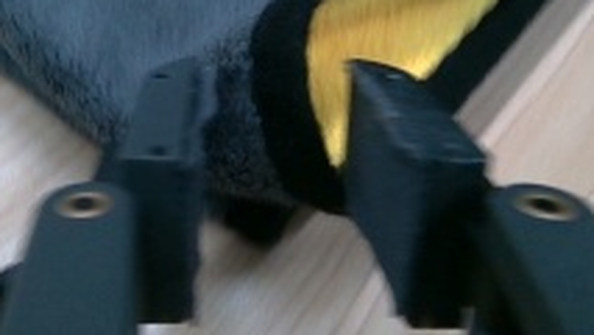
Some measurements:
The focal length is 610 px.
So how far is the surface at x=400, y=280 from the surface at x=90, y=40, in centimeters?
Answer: 8.6 centimeters
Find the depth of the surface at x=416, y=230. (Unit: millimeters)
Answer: 79 millimeters
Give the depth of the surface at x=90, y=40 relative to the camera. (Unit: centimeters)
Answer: 12.9 centimeters
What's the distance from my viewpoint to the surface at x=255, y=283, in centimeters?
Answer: 12.8 centimeters
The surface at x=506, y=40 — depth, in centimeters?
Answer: 16.2 centimeters
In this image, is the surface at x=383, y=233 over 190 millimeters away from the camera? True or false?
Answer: false
